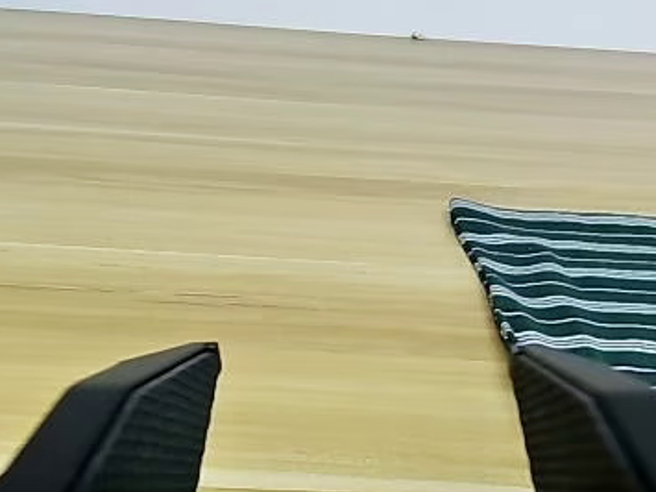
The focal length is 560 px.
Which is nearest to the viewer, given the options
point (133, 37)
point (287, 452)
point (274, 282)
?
point (287, 452)

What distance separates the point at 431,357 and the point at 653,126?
1.403ft

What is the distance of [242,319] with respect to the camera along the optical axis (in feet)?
0.890

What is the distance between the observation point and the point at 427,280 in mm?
307

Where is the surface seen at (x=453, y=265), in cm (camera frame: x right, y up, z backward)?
(7.3, -1.2, -32.1)

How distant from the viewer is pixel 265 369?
0.797 feet

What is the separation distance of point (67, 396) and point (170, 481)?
0.76 inches

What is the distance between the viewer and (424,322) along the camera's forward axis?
27.5cm

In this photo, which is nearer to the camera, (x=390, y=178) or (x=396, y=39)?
(x=390, y=178)

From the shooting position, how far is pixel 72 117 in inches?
18.73

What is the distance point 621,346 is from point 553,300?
0.042 m

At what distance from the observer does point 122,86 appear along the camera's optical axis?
551mm

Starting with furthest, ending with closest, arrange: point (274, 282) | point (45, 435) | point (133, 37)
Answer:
point (133, 37) → point (274, 282) → point (45, 435)

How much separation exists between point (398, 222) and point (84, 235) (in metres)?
0.187

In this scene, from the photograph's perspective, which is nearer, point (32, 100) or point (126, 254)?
point (126, 254)

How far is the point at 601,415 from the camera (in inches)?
2.56

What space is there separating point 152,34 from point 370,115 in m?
0.343

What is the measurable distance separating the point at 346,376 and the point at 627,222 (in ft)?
0.765

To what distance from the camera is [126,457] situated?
0.065 metres

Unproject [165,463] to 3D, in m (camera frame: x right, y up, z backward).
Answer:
(-0.023, -0.031, -0.077)

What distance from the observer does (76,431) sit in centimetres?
6.4

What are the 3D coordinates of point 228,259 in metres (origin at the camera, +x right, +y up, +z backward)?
(-0.056, -0.008, -0.314)

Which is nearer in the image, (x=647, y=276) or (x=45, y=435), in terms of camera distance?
(x=45, y=435)
